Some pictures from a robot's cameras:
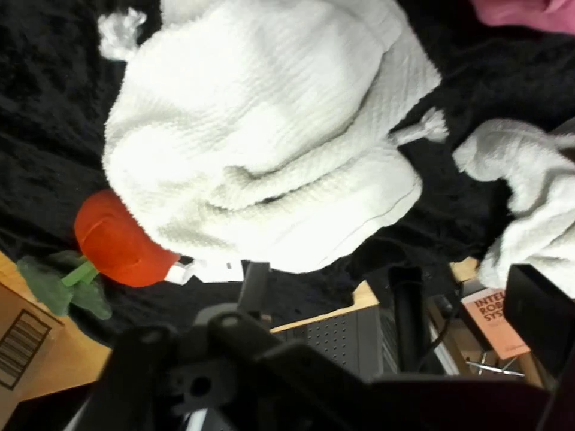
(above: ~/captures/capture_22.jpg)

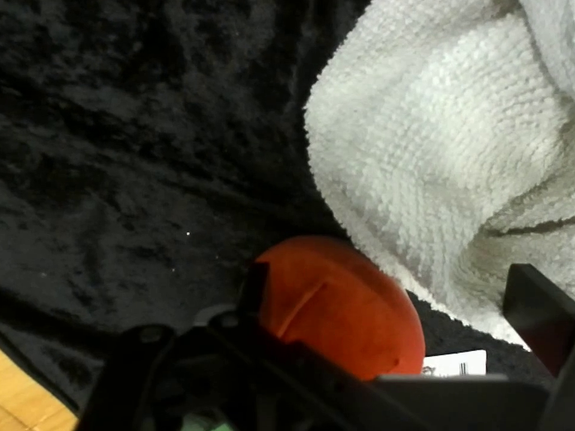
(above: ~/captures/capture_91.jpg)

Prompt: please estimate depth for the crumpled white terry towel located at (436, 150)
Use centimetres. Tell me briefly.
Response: The crumpled white terry towel located at (436, 150) appears at a camera distance of 15.0 centimeters.

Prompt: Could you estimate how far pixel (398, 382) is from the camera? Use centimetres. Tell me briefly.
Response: The distance from the camera to pixel (398, 382) is 9.4 centimeters.

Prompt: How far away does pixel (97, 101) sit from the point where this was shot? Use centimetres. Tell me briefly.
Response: The z-distance from the camera to pixel (97, 101) is 18.8 centimeters.

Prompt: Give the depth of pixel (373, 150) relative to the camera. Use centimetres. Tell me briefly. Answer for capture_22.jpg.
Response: The camera is separated from pixel (373, 150) by 28.4 centimeters.

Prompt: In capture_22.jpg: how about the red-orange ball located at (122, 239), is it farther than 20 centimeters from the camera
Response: yes

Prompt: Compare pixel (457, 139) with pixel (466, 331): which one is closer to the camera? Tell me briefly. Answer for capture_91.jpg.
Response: From the camera's viewpoint, the closer of pixel (457, 139) and pixel (466, 331) is pixel (457, 139).

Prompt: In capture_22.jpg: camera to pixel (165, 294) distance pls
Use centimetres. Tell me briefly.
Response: Measured from the camera, pixel (165, 294) is 46.0 centimeters away.

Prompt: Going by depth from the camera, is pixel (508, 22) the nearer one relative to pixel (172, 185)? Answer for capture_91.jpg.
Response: yes

